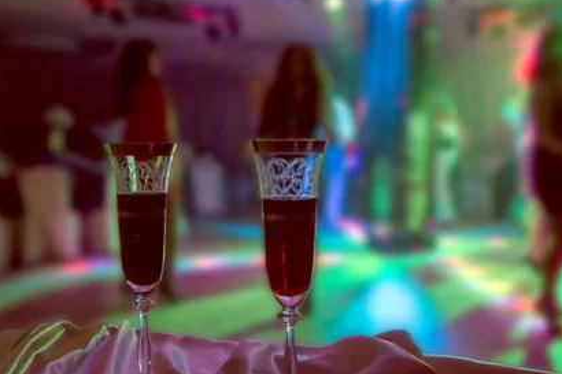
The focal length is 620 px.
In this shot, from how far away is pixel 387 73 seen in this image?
5.33 m

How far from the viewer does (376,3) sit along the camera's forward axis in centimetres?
521

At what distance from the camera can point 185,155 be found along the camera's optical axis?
8015mm

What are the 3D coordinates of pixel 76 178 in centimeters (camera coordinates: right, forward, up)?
(-168, 517, 7)

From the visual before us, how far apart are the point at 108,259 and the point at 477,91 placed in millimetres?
7842

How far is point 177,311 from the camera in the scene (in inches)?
137

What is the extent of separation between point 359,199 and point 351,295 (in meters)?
4.53

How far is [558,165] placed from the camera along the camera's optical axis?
2.72 meters

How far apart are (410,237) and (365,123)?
109 cm

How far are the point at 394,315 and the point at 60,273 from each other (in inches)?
99.9

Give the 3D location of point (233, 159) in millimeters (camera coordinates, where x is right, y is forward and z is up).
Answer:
(-853, 11348, 493)

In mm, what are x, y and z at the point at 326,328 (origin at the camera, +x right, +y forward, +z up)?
(233, 3130, -717)

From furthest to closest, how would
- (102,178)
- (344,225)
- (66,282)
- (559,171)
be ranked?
(344,225) → (102,178) → (66,282) → (559,171)

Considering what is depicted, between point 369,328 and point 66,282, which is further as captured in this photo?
point 66,282

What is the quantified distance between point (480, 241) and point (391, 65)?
218 cm

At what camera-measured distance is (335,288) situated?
4.06m

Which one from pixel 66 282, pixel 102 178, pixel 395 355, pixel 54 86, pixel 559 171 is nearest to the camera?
pixel 395 355

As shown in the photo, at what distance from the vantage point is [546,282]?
3.05 m

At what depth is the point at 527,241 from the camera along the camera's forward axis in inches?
244

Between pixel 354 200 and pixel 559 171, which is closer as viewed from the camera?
pixel 559 171

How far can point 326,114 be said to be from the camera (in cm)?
303

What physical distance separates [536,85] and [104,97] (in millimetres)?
8631
